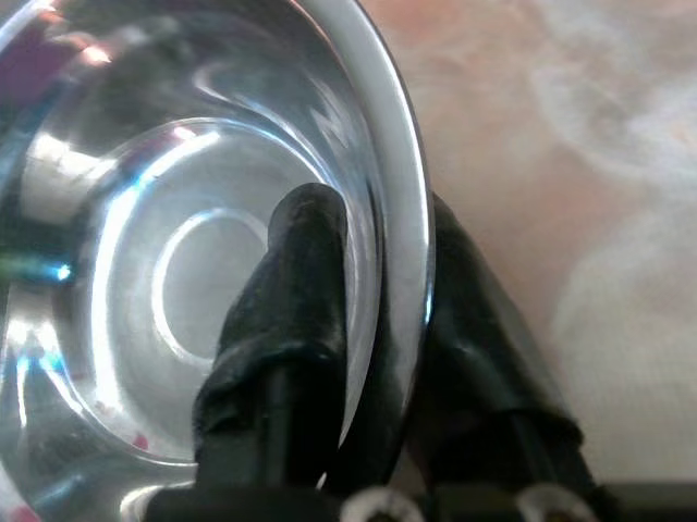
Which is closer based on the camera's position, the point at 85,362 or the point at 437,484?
the point at 437,484

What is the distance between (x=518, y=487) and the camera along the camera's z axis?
0.217 ft

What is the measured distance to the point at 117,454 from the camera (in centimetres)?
11.9

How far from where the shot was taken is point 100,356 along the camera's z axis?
0.443 feet

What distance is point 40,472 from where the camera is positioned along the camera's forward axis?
109 millimetres

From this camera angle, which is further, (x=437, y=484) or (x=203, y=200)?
(x=203, y=200)

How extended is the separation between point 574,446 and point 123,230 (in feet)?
0.444

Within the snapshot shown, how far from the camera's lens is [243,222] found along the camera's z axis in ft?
0.401

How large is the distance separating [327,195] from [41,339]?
0.365ft

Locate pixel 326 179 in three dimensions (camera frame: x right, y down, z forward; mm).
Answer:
(-5, -19, 106)

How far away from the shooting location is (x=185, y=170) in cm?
13.4

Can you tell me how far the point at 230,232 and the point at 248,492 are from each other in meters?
0.078

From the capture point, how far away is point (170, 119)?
132 mm

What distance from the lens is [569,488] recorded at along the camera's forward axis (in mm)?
61

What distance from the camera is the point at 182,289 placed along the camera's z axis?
0.419 ft

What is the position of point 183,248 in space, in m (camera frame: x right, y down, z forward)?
(-0.048, -0.002, 0.129)

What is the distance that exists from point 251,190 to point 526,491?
0.315 ft

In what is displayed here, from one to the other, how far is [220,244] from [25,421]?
6.9 cm

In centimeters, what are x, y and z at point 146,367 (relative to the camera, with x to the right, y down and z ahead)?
(-6.0, 3.3, 13.0)

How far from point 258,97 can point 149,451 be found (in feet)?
0.322
